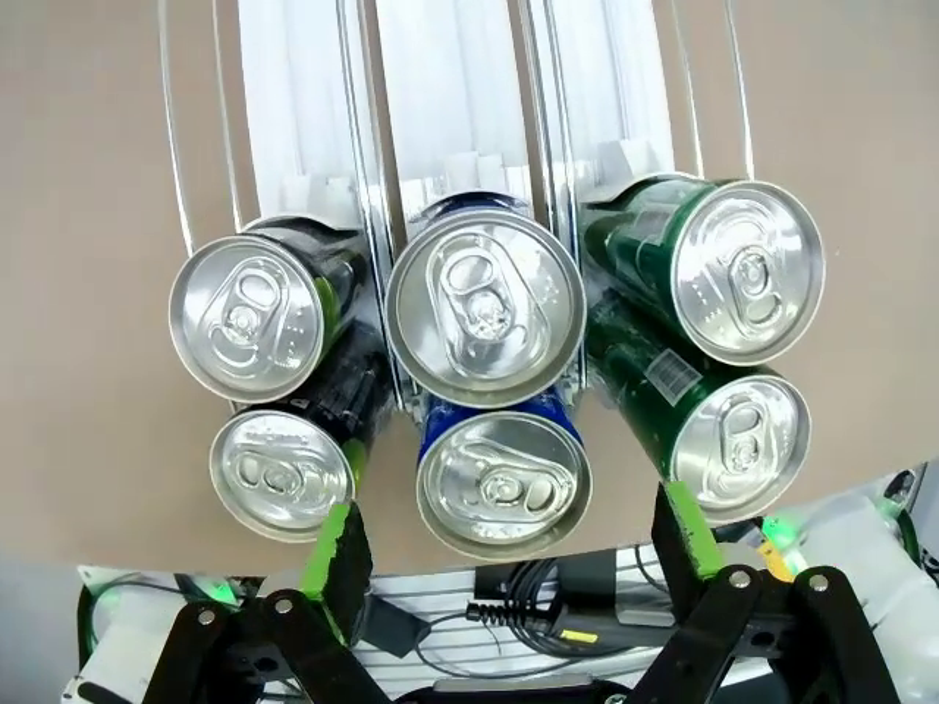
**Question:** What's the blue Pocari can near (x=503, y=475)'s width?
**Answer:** 0.05 m, roughly.

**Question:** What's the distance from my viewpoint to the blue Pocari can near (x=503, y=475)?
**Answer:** Its depth is about 0.15 m.

